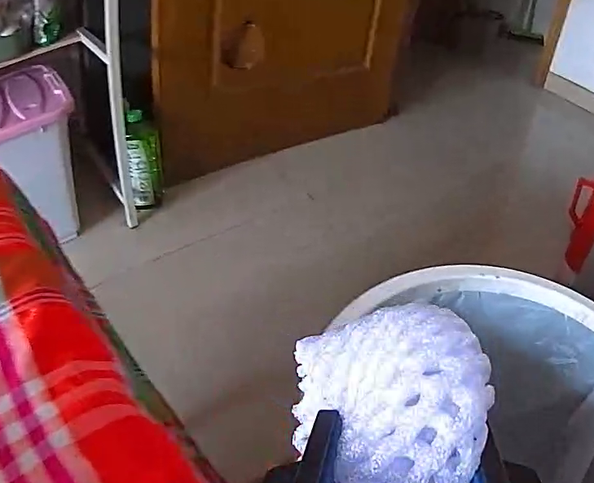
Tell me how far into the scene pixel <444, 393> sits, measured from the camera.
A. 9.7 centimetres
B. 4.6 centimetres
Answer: A
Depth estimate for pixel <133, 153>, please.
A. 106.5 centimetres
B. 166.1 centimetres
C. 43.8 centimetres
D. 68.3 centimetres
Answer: A
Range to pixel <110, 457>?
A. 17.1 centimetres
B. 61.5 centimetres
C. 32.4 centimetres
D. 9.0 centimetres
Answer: A
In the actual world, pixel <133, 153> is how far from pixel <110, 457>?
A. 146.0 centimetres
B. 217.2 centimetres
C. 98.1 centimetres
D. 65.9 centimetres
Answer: C
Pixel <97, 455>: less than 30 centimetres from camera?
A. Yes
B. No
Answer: A
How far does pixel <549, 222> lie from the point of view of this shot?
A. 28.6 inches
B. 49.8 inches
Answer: B
